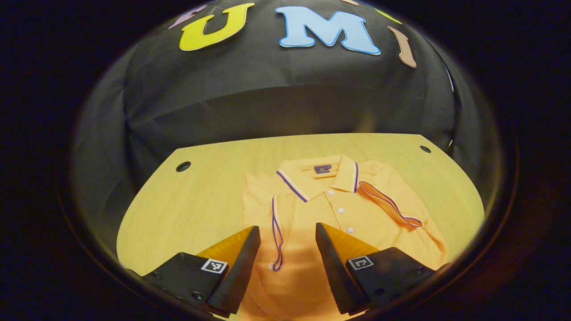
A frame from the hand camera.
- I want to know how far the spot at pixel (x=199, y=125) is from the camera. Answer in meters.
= 0.482
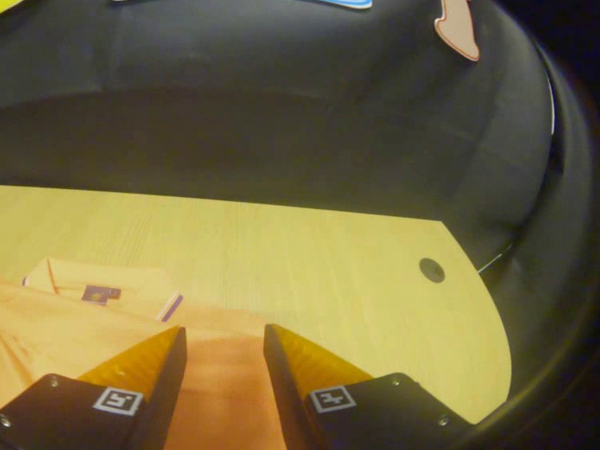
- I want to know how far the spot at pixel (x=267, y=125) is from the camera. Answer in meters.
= 0.309
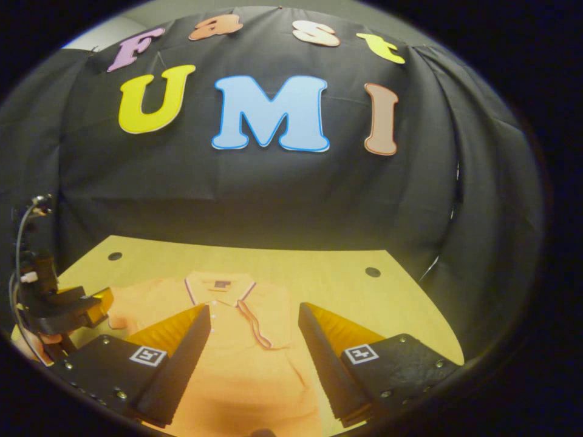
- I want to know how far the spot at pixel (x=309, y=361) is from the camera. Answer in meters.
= 0.253
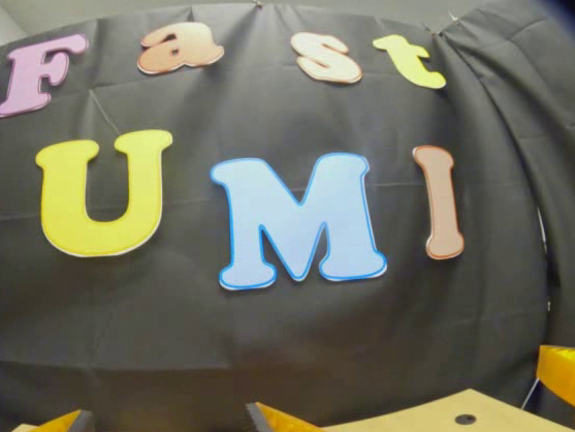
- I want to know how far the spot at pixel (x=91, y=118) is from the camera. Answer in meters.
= 0.778
